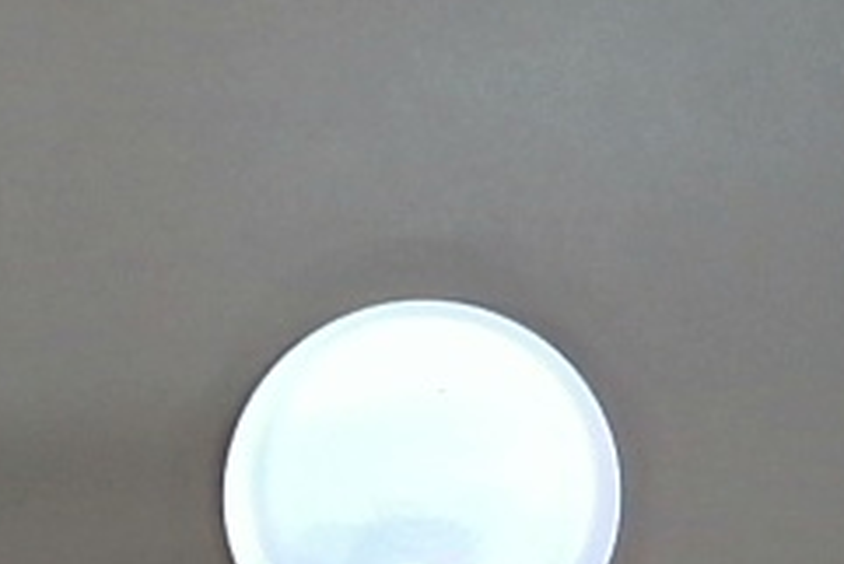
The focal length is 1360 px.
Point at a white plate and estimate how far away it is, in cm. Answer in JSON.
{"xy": [425, 446], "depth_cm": 64.3}
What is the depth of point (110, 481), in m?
0.649
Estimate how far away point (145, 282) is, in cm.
63.8
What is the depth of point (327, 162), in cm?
63.1
